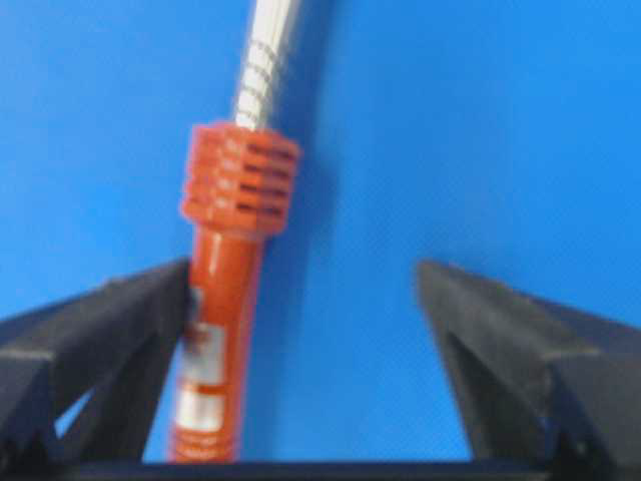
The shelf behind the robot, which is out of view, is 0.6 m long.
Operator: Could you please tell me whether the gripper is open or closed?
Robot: The gripper is open.
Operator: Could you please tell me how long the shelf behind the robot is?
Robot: 0.6 m.
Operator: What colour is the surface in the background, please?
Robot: Bright blue.
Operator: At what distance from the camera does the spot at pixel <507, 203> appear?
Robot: 15.7 cm.
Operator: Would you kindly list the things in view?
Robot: I can see a slim tool-like object with a ridged collar, a plain flat surface and two gripper fingers.
